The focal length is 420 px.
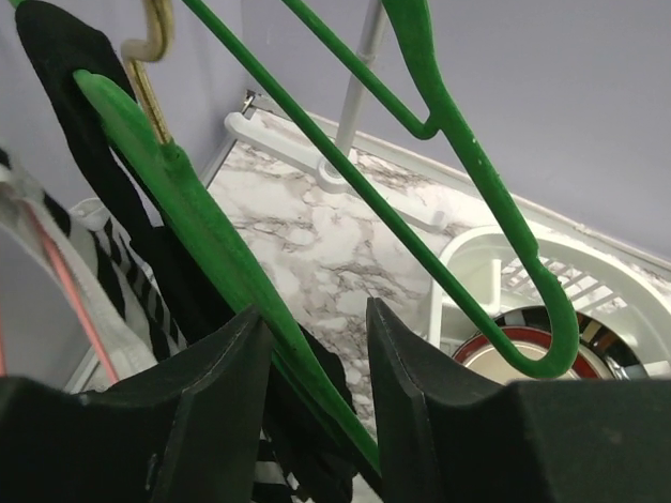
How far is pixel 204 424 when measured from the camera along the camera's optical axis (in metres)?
0.071

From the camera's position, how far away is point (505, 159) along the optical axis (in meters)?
0.656

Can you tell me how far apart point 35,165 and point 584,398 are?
0.417 metres

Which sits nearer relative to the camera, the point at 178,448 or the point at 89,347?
the point at 178,448

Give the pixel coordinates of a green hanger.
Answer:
[207, 228]

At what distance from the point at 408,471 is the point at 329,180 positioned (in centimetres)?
59.0

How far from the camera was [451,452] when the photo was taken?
0.160ft

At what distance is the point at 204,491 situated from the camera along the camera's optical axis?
0.245 feet

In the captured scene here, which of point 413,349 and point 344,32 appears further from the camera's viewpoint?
point 344,32

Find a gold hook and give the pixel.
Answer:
(153, 45)

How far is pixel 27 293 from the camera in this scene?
1.294ft

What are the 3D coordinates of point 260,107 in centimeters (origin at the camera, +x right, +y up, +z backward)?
(-12.8, 24.5, -71.5)

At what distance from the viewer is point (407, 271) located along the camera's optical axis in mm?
619

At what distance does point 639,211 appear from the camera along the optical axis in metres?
0.645

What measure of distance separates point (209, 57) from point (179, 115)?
0.090 meters

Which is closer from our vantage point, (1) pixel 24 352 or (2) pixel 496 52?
(1) pixel 24 352

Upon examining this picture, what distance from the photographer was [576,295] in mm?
541

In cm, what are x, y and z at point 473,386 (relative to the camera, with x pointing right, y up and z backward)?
(2.4, -2.4, -7.3)

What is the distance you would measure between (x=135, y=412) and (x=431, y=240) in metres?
0.621
